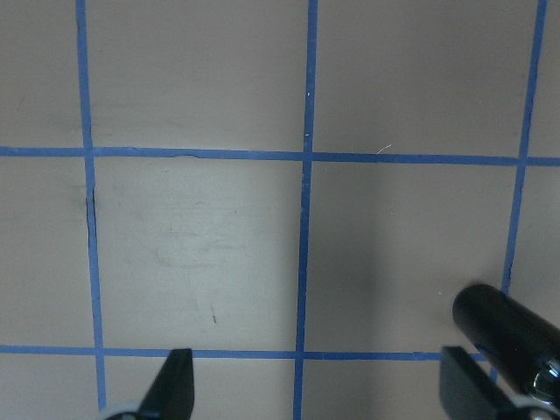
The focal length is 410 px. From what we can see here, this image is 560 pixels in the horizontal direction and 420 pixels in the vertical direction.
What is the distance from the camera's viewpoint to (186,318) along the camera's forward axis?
1.573ft

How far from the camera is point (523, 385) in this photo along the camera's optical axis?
34.3cm

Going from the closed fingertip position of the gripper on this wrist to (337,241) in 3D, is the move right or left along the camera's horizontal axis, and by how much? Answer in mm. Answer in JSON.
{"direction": "right", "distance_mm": 51}

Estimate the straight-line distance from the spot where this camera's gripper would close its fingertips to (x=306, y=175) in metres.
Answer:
0.308

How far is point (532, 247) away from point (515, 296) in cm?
6.2

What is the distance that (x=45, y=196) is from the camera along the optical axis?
0.452 meters

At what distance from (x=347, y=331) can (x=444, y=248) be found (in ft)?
0.488

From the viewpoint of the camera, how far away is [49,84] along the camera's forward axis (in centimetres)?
43.1

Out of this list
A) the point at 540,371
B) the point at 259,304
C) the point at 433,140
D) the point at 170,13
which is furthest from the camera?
the point at 259,304

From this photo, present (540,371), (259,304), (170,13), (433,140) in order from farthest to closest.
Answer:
(259,304) → (433,140) → (170,13) → (540,371)

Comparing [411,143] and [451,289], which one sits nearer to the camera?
[411,143]

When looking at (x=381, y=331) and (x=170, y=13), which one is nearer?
(x=170, y=13)

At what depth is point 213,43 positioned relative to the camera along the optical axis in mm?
426

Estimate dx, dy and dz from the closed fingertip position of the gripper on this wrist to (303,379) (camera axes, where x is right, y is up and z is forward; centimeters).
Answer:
(1.3, -14.7, 33.5)

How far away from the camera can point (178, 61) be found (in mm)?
429

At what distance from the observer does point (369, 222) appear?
18.22 inches

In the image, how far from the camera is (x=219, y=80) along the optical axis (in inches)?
17.05

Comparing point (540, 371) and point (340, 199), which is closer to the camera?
point (540, 371)

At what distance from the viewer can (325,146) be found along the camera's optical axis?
0.447 metres

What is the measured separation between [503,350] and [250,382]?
0.283m

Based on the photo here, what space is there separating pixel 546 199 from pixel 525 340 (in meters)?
0.183

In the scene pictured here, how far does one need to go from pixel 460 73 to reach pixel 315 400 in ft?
1.362

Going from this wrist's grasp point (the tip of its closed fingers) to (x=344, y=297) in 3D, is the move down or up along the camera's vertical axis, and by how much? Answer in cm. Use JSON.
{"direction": "down", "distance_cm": 4.4}

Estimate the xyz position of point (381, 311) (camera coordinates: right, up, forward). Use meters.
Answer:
(0.117, -0.119, 0.482)

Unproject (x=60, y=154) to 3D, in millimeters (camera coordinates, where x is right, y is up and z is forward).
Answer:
(-243, 63, 444)

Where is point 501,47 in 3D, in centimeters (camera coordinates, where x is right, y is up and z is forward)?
(23.4, 17.5, 43.1)
